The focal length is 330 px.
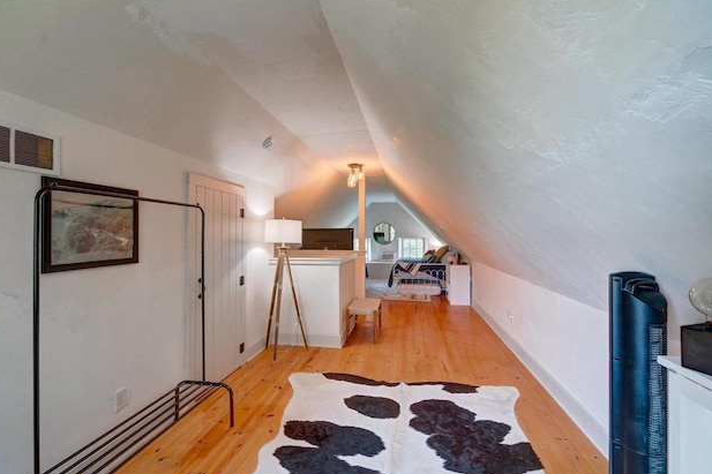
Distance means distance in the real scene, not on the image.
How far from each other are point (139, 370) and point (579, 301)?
10.3 feet

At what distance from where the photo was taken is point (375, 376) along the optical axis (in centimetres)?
318

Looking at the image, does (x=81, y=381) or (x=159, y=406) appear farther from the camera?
(x=159, y=406)

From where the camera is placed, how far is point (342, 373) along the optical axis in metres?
3.26

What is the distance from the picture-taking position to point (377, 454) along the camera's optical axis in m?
2.01

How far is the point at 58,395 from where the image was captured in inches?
66.4

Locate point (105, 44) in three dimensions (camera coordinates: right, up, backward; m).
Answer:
(-1.24, 0.96, -1.62)

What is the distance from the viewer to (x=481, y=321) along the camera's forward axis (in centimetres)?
520

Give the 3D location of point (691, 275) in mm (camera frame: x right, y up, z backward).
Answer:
(1289, -146, -1244)

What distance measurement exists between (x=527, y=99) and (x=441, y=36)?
0.37 metres

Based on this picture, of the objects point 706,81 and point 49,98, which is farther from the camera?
point 49,98

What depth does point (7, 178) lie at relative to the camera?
1.46m

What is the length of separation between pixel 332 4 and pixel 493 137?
974 mm

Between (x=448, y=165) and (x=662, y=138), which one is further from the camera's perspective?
(x=448, y=165)

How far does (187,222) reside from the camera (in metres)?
2.67

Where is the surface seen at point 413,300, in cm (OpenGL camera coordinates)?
(122, -134, -688)

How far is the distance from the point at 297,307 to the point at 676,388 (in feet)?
11.2

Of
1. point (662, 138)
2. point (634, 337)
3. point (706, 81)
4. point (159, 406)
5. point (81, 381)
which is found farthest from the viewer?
point (159, 406)

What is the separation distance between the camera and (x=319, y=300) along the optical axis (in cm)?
407

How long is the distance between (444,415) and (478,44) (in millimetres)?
2438

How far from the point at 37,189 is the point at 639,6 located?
231 cm

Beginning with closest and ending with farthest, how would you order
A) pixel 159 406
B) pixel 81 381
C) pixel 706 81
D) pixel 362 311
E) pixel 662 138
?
1. pixel 706 81
2. pixel 662 138
3. pixel 81 381
4. pixel 159 406
5. pixel 362 311

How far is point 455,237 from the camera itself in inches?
199
